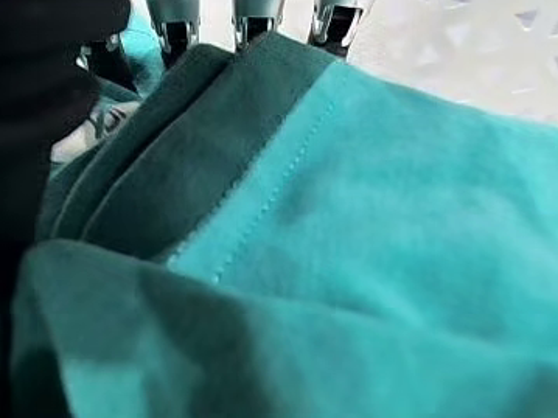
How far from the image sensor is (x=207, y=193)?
7.8cm

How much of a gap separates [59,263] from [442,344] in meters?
0.050

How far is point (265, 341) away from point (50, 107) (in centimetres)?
3.3

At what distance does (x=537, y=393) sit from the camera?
0.069m

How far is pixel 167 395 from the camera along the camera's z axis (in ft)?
0.157

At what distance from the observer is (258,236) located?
0.267 feet

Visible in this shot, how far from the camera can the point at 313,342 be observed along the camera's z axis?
0.189ft

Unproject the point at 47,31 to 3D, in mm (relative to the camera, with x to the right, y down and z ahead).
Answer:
(-20, -15, 40)

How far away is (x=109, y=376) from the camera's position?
47 millimetres

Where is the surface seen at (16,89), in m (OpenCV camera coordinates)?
(-0.025, -0.011, 0.044)

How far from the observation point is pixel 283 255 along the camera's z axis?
0.082 metres

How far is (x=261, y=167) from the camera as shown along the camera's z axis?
0.085 meters

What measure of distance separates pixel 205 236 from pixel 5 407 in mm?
34

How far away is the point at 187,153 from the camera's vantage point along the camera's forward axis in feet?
0.271

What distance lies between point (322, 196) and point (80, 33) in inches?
2.18

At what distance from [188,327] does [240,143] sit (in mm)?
42

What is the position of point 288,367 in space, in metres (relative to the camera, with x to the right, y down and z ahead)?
(0.001, 0.017, 0.052)
